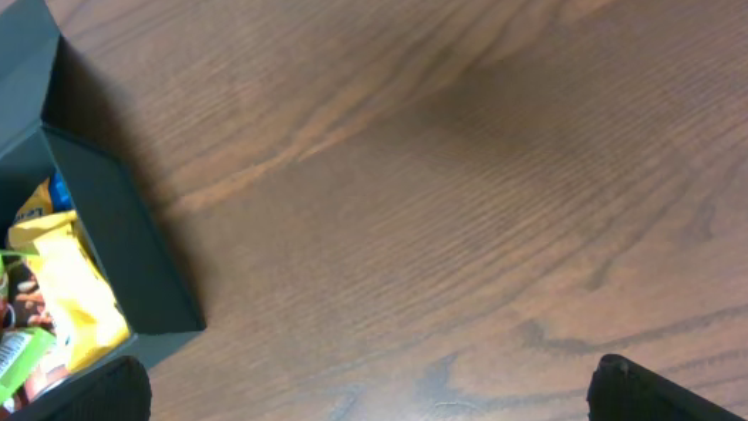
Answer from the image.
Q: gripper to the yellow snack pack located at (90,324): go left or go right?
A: That's left.
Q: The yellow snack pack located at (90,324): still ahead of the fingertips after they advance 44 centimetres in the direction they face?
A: no
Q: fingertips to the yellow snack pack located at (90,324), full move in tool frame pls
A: Go 18.3 centimetres to the left, 11.8 centimetres down and 17.7 centimetres forward.
